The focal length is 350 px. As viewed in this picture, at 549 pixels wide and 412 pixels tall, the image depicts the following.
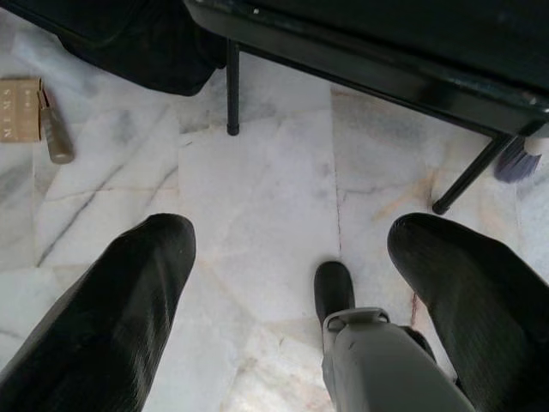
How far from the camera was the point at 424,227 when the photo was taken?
0.089 metres

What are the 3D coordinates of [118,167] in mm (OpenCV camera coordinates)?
(-332, -86, 717)

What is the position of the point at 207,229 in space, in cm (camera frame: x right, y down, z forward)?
(-14.0, 4.1, 68.0)

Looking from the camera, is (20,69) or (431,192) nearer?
(431,192)

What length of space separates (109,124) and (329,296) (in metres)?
0.570

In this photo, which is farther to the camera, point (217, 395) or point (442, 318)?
point (217, 395)

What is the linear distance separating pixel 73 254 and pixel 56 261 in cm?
4.2

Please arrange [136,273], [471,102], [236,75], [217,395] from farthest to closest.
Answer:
1. [217,395]
2. [236,75]
3. [471,102]
4. [136,273]

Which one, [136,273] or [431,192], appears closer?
[136,273]

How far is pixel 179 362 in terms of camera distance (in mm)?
663

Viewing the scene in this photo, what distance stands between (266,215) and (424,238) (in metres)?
0.585

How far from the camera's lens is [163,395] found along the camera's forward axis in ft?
2.173

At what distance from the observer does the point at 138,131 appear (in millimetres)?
718

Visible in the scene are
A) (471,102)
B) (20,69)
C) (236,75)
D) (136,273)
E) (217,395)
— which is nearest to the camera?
(136,273)

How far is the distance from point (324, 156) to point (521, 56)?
444 millimetres

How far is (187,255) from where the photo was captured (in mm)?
97

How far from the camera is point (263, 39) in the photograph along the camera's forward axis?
0.274m

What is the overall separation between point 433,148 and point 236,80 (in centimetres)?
38.2

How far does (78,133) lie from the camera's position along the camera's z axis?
2.415ft

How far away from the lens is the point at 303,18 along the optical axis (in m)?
0.252

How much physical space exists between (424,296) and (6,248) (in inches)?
35.37

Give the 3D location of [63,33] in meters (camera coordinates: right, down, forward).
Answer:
(-0.304, -0.247, 0.483)

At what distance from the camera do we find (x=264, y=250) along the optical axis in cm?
66.4
